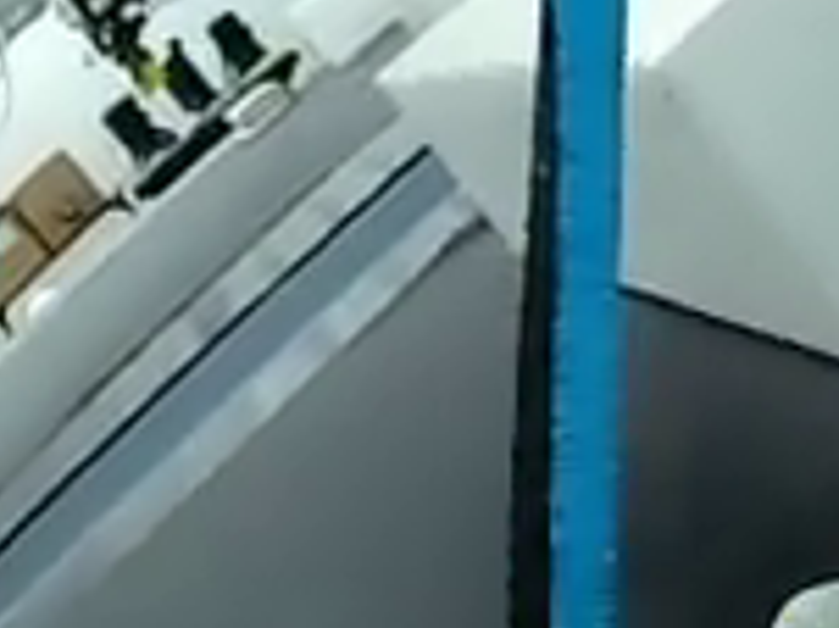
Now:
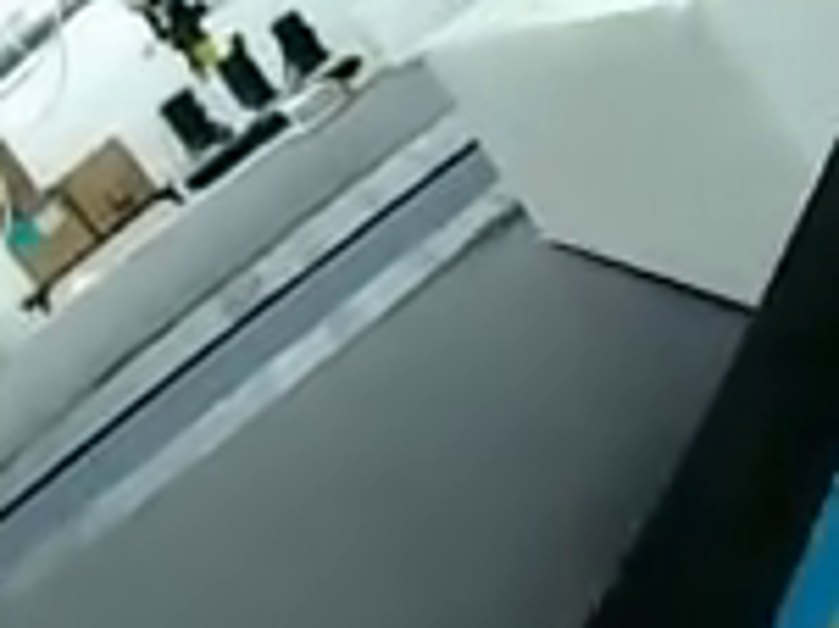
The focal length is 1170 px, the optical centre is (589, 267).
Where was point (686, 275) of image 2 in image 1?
[664, 290]
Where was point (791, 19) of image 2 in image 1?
[752, 63]
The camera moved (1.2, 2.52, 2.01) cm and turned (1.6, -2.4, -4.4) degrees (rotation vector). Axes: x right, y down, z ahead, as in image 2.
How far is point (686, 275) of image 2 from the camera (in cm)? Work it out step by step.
Same point in image 1: (664, 290)
Lens distortion: small
Without the rotation = (664, 290) rotated by (-1.6, 2.4, 4.4) degrees = (710, 330)
Shift in y = 330 - 275 = 55 px
Pixels from centre = 330 - 267 = 63 px
Depth = (focal length * move down - pixels from centre * move ahead) / shift = (1170 * 2.52 - 63 * 2.01) / 55 = (2948.4 - 126.63) / 55 = 2821.77 / 55 = 51.3 cm
